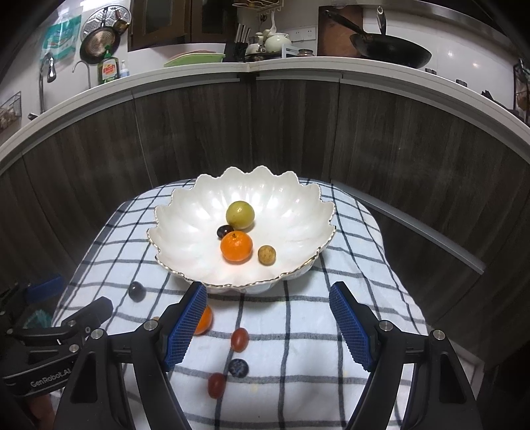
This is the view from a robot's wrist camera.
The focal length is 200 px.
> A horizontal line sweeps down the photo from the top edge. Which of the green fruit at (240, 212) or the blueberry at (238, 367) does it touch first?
the green fruit
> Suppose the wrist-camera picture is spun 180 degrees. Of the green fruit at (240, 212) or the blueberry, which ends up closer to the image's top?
the blueberry
